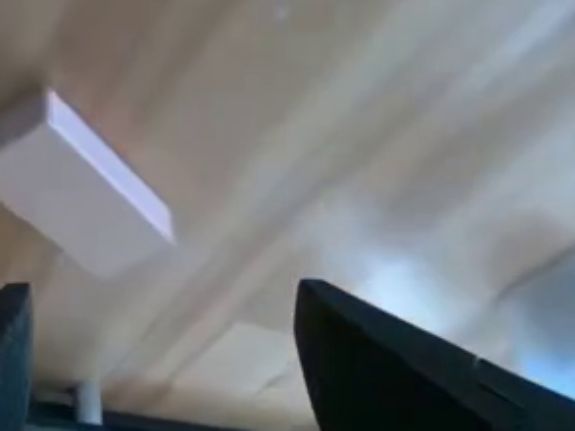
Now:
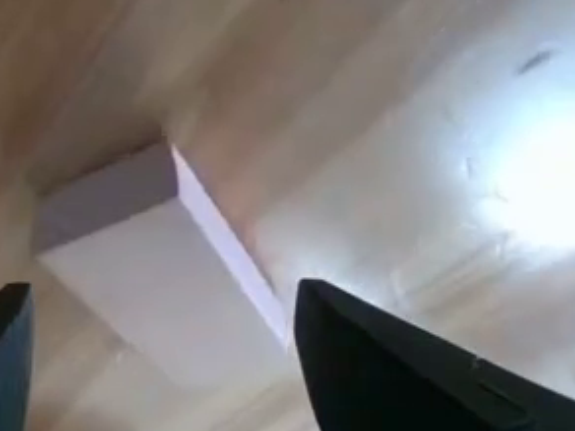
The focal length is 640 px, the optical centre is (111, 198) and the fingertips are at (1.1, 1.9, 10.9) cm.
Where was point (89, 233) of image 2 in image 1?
out of view
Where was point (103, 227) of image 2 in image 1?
out of view
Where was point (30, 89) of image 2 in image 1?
out of view
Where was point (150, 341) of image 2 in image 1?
[70, 241]
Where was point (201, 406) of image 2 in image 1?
[137, 302]
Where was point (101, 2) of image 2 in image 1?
out of view
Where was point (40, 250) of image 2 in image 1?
out of view
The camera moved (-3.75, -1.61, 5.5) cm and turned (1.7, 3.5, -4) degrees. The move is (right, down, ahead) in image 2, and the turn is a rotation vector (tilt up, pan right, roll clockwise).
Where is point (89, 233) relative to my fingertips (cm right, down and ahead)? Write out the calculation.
Match in image 1: out of view, so can't triangulate
Depth by eye ≈ 11.4 cm
Right of the camera = (x - centre x) · depth / focal length = (89 - 111) · 11.4 / 640 = -0.4 cm
Down from the camera = (y - centre y) · depth / focal length = (233 - 198) · 11.4 / 640 = 0.6 cm
Offset = (right, down, depth) - fingertips = (-0.4, 0.6, 11.4) - (1.1, 1.9, 10.9) = (-1.5, -1.3, 0.5) cm
If I closed now, would that point be between the fingertips? maybe
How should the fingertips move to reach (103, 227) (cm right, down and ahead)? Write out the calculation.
Match in image 1: out of view, so can't triangulate
Depth by eye ≈ 11.3 cm
Right of the camera = (x - centre x) · depth / focal length = (103 - 111) · 11.3 / 640 = -0.1 cm
Down from the camera = (y - centre y) · depth / focal length = (227 - 198) · 11.3 / 640 = 0.5 cm
Offset = (right, down, depth) - fingertips = (-0.1, 0.5, 11.3) - (1.1, 1.9, 10.9) = (-1.2, -1.4, 0.4) cm
If I closed now, would that point be between the fingertips? maybe
